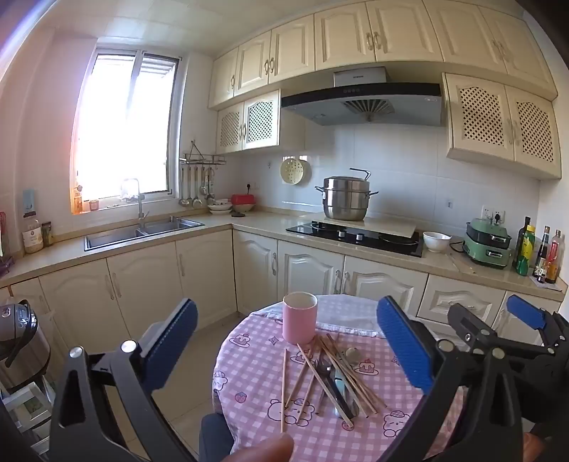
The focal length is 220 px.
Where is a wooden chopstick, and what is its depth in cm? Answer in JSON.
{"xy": [333, 398], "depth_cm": 31.5}
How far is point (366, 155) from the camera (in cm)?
137.3
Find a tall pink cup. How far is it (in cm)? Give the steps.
Position in the image: (303, 329)
Edge pixels: (282, 317), (315, 318)
Size in pixels = √((315 − 282)² + (318 − 317)²) = 33 px
Actual size ≈ 7.6 cm
Depth = focal length × actual size / size in pixels = 220 × 7.6 / 33 = 50.7 cm
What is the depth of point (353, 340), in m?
0.494
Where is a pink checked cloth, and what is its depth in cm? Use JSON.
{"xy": [248, 374], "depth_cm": 38.4}
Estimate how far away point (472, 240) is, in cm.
77.4
